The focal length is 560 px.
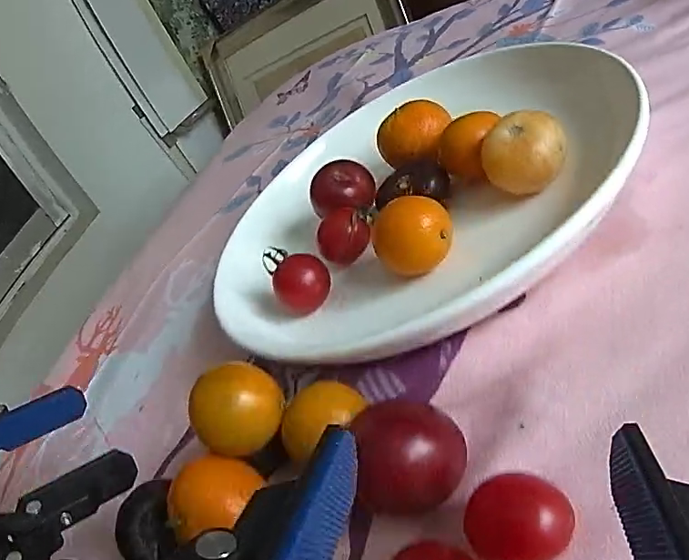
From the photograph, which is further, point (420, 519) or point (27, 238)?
point (27, 238)

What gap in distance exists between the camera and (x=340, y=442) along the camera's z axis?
4.51 inches

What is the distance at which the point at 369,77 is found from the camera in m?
0.579

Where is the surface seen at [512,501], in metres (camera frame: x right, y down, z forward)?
(0.044, 0.061, 0.140)

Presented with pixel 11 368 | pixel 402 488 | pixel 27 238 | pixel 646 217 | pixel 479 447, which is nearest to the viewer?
pixel 402 488

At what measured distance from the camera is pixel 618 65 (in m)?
0.251

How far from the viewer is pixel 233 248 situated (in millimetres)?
350

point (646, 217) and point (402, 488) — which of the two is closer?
point (402, 488)

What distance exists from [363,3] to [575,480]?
1.283m

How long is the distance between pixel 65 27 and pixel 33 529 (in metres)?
1.502

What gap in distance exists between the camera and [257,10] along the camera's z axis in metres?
1.521

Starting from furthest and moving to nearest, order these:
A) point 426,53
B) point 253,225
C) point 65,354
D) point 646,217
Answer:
point 426,53, point 65,354, point 253,225, point 646,217

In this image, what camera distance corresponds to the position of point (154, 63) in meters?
1.486

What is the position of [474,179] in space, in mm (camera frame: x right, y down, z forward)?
(66, -52, 283)

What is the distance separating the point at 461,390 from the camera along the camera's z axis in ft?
0.681

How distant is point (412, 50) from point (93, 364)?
1.476ft

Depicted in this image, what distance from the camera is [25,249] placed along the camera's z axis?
1.297m

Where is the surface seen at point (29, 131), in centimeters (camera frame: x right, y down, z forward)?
(-83.8, -37.2, 125.4)

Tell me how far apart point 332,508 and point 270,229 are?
0.927 feet

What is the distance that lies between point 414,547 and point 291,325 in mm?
156

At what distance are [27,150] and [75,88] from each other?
0.203 metres

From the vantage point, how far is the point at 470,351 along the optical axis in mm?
219

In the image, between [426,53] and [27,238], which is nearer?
[426,53]
